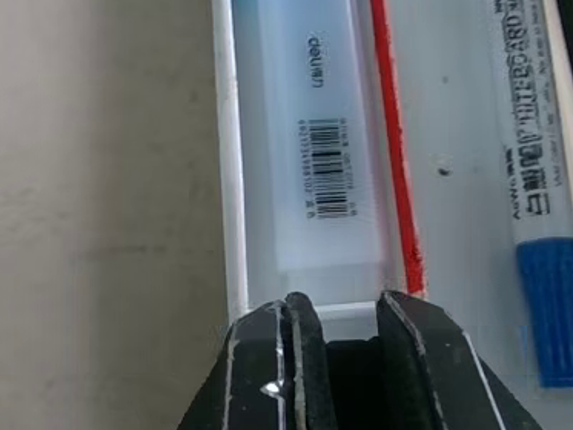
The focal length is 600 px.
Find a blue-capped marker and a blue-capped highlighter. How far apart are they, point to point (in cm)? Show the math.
Blue-capped marker: at (546, 237), depth: about 12.9 cm
Blue-capped highlighter: at (331, 255), depth: about 12.4 cm
Gap in the image plane: about 4.7 cm
Depth gap = 12.9 - 12.4 = 0.5 cm
Total distance = sqrt(gap in the image plane^2 + depth gap^2) = sqrt(4.7^2 + 0.5^2) = 4.7 cm
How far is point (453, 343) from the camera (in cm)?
7.5
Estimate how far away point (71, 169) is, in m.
0.135
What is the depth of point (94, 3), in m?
0.145
